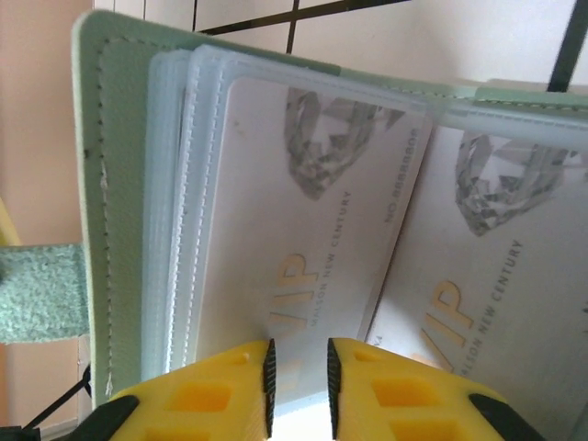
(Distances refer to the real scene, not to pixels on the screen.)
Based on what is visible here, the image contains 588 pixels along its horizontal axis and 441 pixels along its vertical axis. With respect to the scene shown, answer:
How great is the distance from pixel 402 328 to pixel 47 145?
554mm

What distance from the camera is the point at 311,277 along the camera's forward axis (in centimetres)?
9.1

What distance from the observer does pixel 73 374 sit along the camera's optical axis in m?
0.623

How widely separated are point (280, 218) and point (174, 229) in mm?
22

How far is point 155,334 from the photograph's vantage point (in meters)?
0.079

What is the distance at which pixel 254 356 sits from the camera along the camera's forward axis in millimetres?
78

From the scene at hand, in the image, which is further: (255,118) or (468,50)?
(468,50)

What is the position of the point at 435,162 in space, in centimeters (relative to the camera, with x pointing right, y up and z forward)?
(3.7, 1.6, 9.6)

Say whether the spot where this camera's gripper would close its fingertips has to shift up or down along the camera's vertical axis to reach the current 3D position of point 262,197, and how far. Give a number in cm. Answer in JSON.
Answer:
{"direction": "up", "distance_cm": 4.0}

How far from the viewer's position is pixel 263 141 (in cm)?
6.7

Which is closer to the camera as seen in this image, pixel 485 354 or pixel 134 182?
pixel 134 182

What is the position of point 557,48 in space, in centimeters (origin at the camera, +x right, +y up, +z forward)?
(5.7, 3.8, 7.7)

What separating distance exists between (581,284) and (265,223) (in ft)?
0.212

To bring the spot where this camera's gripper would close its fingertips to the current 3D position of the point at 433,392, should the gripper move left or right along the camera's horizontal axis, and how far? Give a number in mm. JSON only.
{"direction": "right", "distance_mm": 24}

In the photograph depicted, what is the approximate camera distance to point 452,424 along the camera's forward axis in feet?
0.185

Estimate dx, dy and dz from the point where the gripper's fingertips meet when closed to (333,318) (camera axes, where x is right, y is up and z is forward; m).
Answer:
(0.009, 0.008, 0.009)

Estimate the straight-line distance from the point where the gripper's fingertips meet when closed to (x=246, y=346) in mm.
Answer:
17

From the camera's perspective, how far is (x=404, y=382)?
0.228 feet

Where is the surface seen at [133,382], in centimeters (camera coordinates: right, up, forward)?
(-3.8, -3.7, 8.5)

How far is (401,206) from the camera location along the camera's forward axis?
0.096 m

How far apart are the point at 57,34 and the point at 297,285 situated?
0.547 m

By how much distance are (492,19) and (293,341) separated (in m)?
0.095

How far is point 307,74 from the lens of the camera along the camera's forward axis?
67 millimetres
